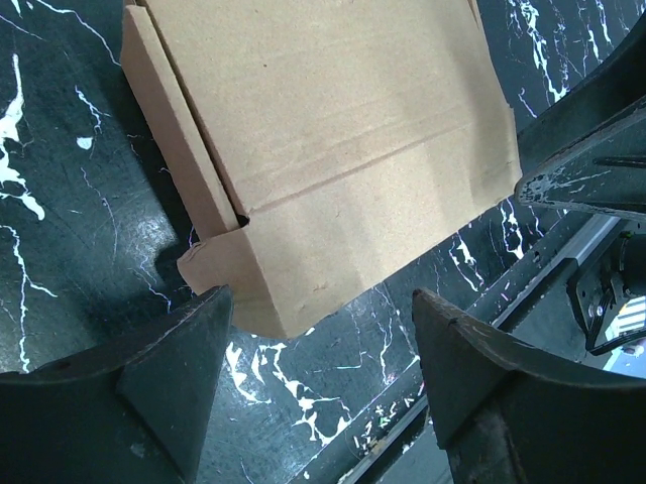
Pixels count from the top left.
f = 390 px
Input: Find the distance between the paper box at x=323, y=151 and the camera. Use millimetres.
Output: Around 159mm.
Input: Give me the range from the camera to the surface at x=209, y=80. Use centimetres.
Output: Maybe 13.9cm.
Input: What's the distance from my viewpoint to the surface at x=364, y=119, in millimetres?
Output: The depth is 171mm.
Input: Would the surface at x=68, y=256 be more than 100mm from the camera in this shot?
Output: yes
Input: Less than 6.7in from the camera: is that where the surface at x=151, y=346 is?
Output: yes
